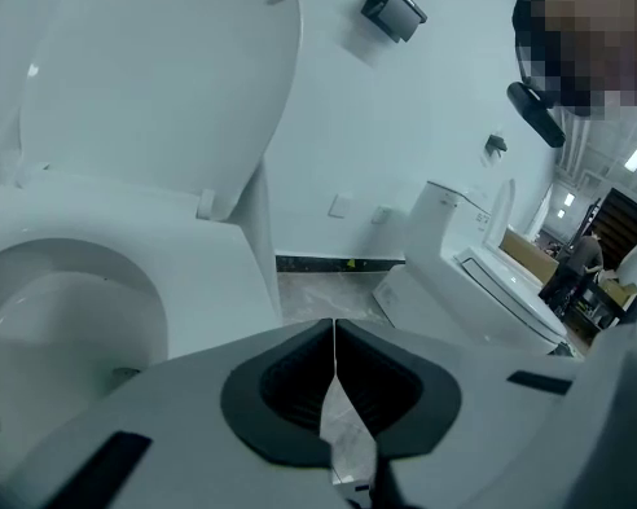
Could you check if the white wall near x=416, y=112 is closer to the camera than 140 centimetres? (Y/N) Y
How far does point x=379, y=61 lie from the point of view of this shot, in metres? Looks like 0.435 metres.
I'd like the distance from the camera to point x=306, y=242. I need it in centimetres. I'd estimate 82.8 centimetres.
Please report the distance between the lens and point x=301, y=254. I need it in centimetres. 85.8 centimetres or so.
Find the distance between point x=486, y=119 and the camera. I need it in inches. It's about 29.5 inches away.
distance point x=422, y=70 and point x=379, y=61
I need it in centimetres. roughly 21.7 centimetres
